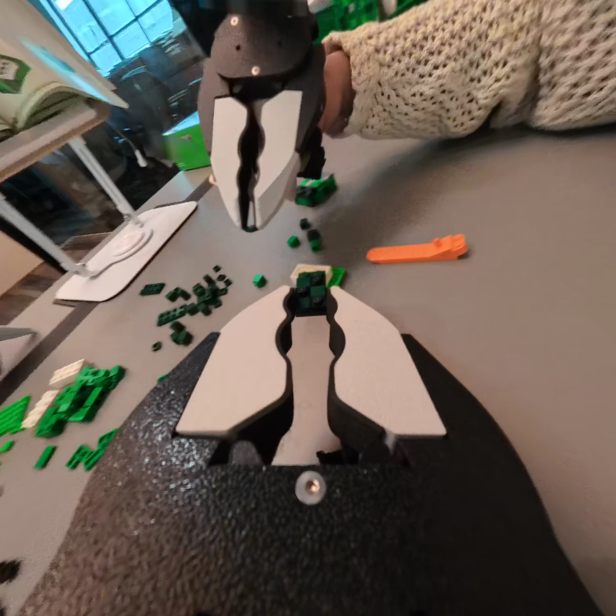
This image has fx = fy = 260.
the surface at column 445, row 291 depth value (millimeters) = 184
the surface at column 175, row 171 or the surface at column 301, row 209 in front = surface at column 301, row 209
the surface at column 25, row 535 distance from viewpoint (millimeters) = 174
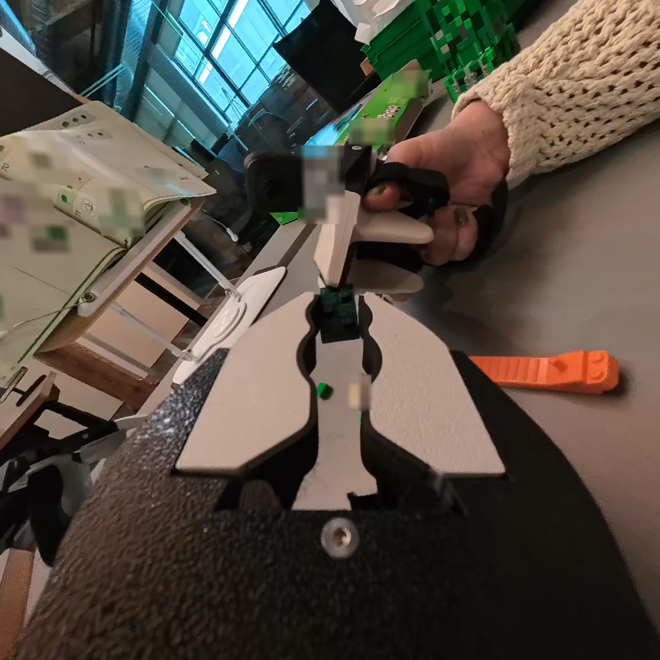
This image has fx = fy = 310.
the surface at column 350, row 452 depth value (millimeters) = 204
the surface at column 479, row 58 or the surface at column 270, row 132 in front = surface at column 479, row 58
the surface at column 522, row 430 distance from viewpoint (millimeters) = 71
